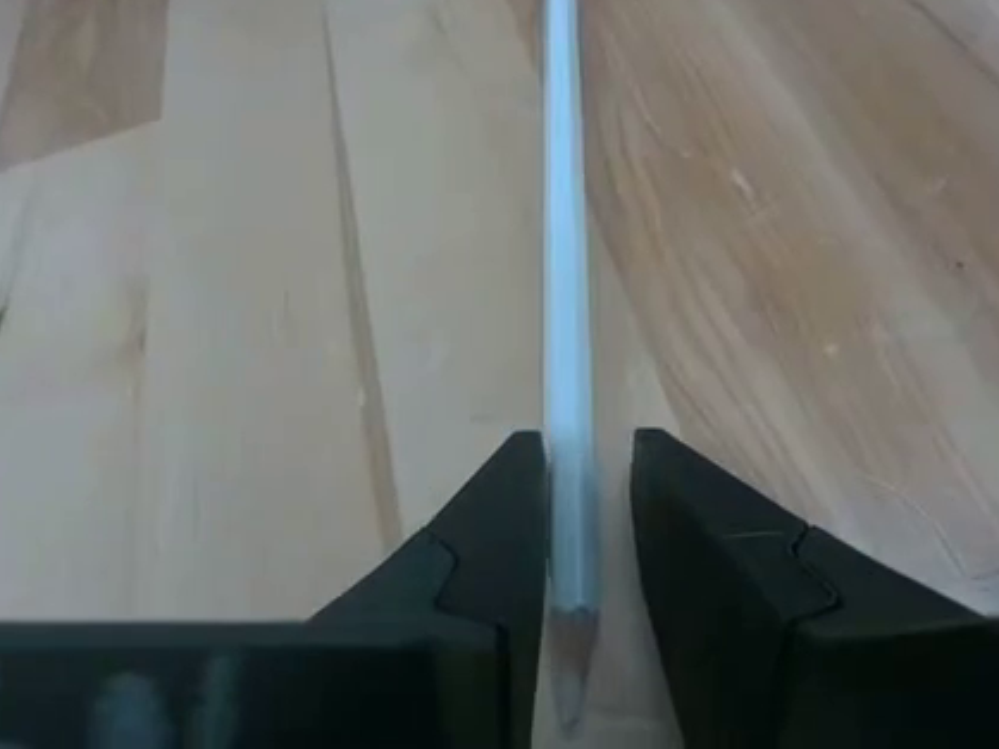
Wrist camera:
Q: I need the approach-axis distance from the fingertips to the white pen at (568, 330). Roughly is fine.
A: Around 2 centimeters to go.
